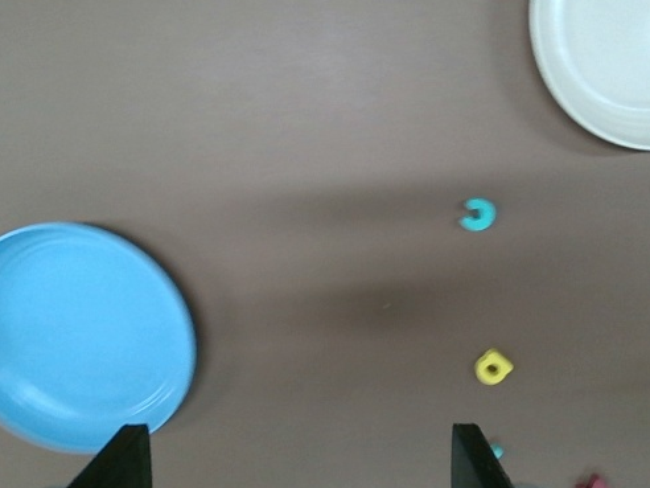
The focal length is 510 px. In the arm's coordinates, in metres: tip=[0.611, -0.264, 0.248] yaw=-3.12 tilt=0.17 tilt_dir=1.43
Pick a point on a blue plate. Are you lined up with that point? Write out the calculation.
Blue plate: pixel (70, 327)
Going straight down, the gripper lands at: (330, 236)
Error right in the image ≈ -0.221 m
Error up in the image ≈ -0.074 m
Image right, in the arm's axes = (cos(yaw), sin(yaw)) = (cos(-3.12), sin(-3.12)) = (-1.000, -0.022)
Image up, in the arm's axes = (-sin(yaw), cos(yaw)) = (0.022, -1.000)
Move = error right * image right + error up * image up = -0.221 * (-1.000, -0.022) + (-0.074) * (0.022, -1.000) = (0.219, 0.079) m
Goal = tip + move = (0.611, -0.264) + (0.219, 0.079) = (0.830, -0.185) m
Distance to move = sqrt(0.219^2 + 0.079^2) = 0.233 m
Lined up (within 0.02 m)? 0.233 >= 0.02, so no
